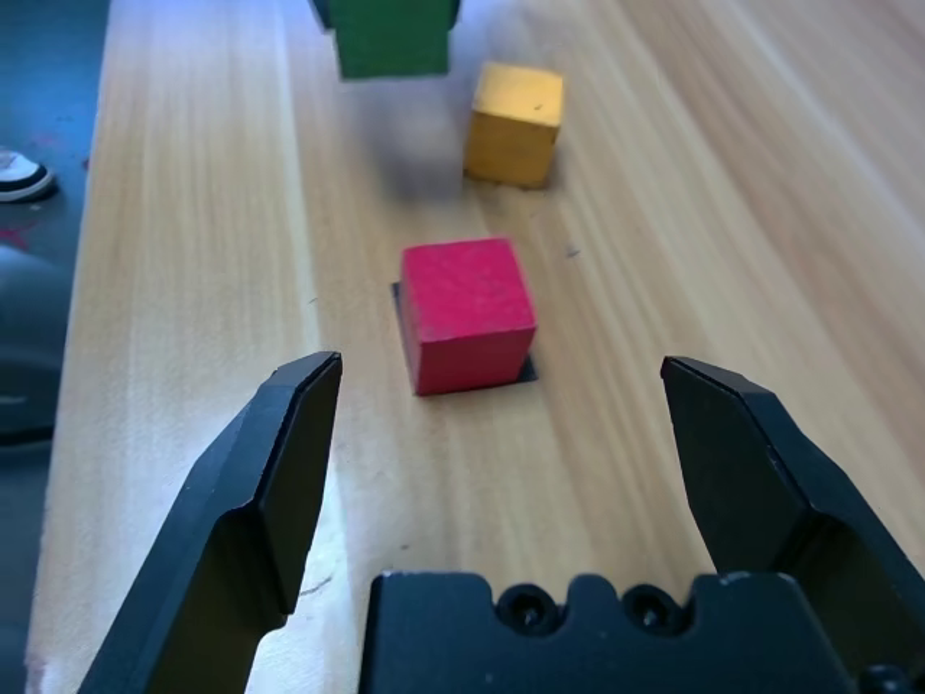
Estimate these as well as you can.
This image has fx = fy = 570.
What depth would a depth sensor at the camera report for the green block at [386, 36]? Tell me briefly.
That's 19.5cm.
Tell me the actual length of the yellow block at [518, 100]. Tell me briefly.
It's 5.3cm long.
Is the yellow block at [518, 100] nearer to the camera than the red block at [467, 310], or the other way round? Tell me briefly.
The red block is nearer the lens.
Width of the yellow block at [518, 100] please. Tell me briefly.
The yellow block at [518, 100]: about 3.8cm.
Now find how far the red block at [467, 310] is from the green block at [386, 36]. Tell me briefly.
Just about 9.9cm.
